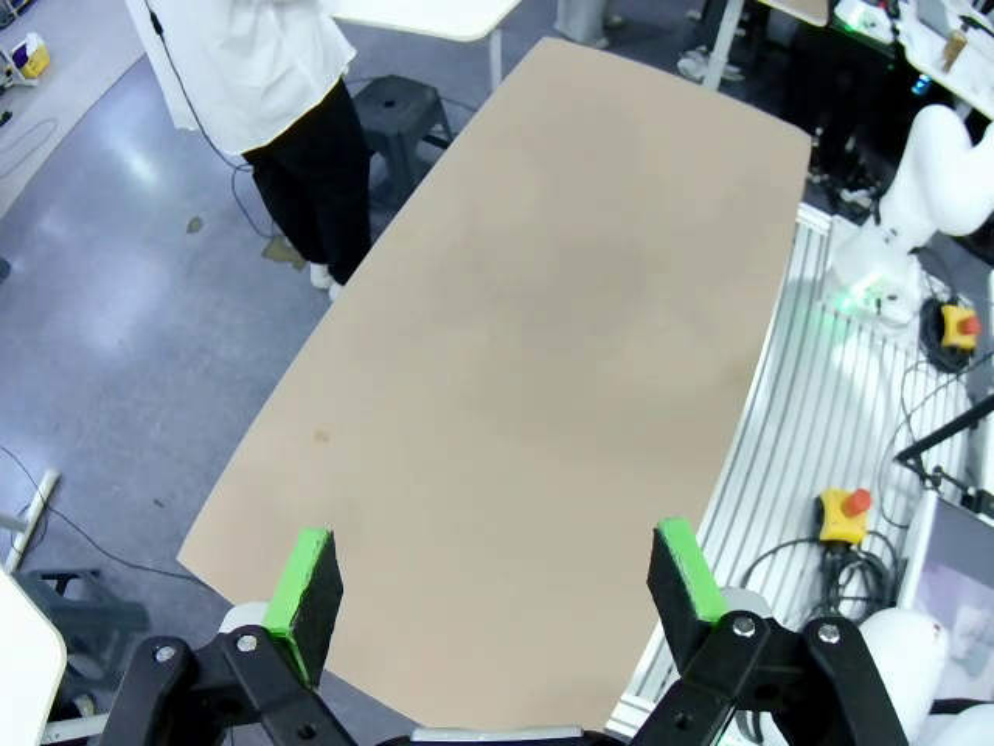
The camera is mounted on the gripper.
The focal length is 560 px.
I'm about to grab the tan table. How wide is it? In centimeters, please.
~59.0 centimeters
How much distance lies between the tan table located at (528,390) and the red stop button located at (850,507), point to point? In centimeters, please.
~52.8 centimeters
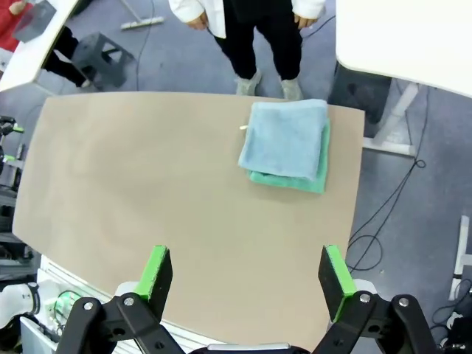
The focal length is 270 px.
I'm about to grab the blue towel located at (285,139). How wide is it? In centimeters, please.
~16.9 centimeters
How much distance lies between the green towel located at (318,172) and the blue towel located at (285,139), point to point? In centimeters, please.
~10.6 centimeters
